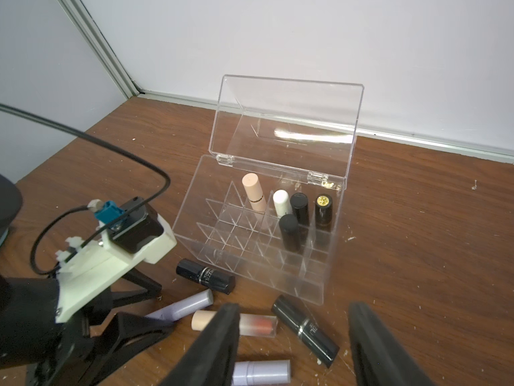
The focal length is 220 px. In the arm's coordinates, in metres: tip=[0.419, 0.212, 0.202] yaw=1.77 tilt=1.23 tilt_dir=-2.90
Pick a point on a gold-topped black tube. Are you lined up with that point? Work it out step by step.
Gold-topped black tube: pixel (323, 210)
Spot straight below the gripper: (303, 372)
Offset right in the image ~ 0.033 m
Offset up in the image ~ 0.125 m
Image right, in the arm's axes = (cos(yaw), sin(yaw)) = (cos(1.77), sin(1.77)) = (-0.198, 0.980)
Image up, in the arm's axes = (-sin(yaw), cos(yaw)) = (-0.980, -0.198)
Move = offset right * image right + offset up * image up = 0.033 * (-0.198, 0.980) + 0.125 * (-0.980, -0.198) = (-0.129, 0.008) m
New position = tip + move = (0.419, 0.212) + (-0.129, 0.008) = (0.290, 0.220) m
Distance to move = sqrt((-0.129)**2 + 0.008**2) = 0.129 m
Lined up (within 0.02 m)? 0.129 >= 0.02, so no
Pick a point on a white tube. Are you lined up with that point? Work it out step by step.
White tube: pixel (281, 202)
Spot straight below the gripper: (303, 372)
Offset right in the image ~ -0.014 m
Offset up in the image ~ 0.141 m
Image right, in the arm's axes = (cos(yaw), sin(yaw)) = (cos(1.77), sin(1.77)) = (-0.198, 0.980)
Image up, in the arm's axes = (-sin(yaw), cos(yaw)) = (-0.980, -0.198)
Move = offset right * image right + offset up * image up = -0.014 * (-0.198, 0.980) + 0.141 * (-0.980, -0.198) = (-0.135, -0.042) m
New position = tip + move = (0.419, 0.212) + (-0.135, -0.042) = (0.284, 0.170) m
Distance to move = sqrt((-0.135)**2 + (-0.042)**2) = 0.141 m
Lined up (within 0.02 m)? 0.141 >= 0.02, so no
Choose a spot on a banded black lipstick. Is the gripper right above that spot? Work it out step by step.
Banded black lipstick: pixel (205, 275)
Spot straight below the gripper: (303, 372)
Offset right in the image ~ -0.119 m
Offset up in the image ~ 0.089 m
Image right, in the arm's axes = (cos(yaw), sin(yaw)) = (cos(1.77), sin(1.77)) = (-0.198, 0.980)
Image up, in the arm's axes = (-sin(yaw), cos(yaw)) = (-0.980, -0.198)
Move = offset right * image right + offset up * image up = -0.119 * (-0.198, 0.980) + 0.089 * (-0.980, -0.198) = (-0.064, -0.134) m
New position = tip + move = (0.419, 0.212) + (-0.064, -0.134) = (0.355, 0.078) m
Distance to move = sqrt((-0.064)**2 + (-0.134)**2) = 0.148 m
Lined up (within 0.02 m)? 0.148 >= 0.02, so no
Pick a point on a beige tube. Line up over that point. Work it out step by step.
Beige tube: pixel (253, 196)
Spot straight below the gripper: (303, 372)
Offset right in the image ~ -0.048 m
Offset up in the image ~ 0.151 m
Image right, in the arm's axes = (cos(yaw), sin(yaw)) = (cos(1.77), sin(1.77)) = (-0.198, 0.980)
Image up, in the arm's axes = (-sin(yaw), cos(yaw)) = (-0.980, -0.198)
Move = offset right * image right + offset up * image up = -0.048 * (-0.198, 0.980) + 0.151 * (-0.980, -0.198) = (-0.138, -0.077) m
New position = tip + move = (0.419, 0.212) + (-0.138, -0.077) = (0.281, 0.135) m
Distance to move = sqrt((-0.138)**2 + (-0.077)**2) = 0.158 m
Lined up to begin with (within 0.02 m)? 0.158 >= 0.02, so no
